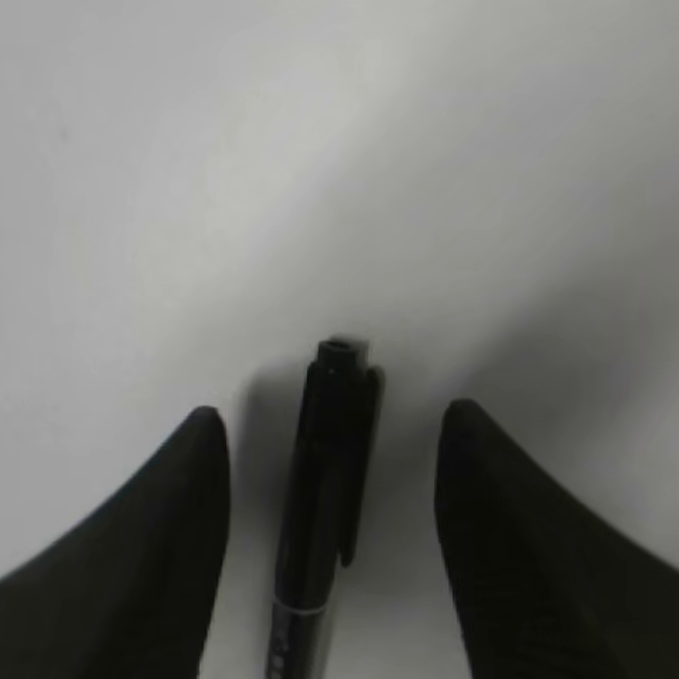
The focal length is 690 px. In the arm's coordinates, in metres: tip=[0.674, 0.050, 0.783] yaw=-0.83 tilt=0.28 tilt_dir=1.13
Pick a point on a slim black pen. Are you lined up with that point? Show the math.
Slim black pen: at (323, 497)
Going straight down, the gripper lands at: (337, 446)
Error right in the image ~ -0.003 m
Error up in the image ~ -0.009 m
Image right, in the arm's axes = (cos(yaw), sin(yaw)) = (cos(-0.83), sin(-0.83)) = (0.675, -0.738)
Image up, in the arm's axes = (-sin(yaw), cos(yaw)) = (0.738, 0.675)
Move = error right * image right + error up * image up = -0.003 * (0.675, -0.738) + (-0.009) * (0.738, 0.675) = (-0.009, -0.004) m
Goal = tip + move = (0.674, 0.050) + (-0.009, -0.004) = (0.665, 0.046) m
Length of the move = sqrt((-0.009)**2 + (-0.004)**2) = 0.010 m
Lined up (within 0.02 m)? 0.010 < 0.02, so yes
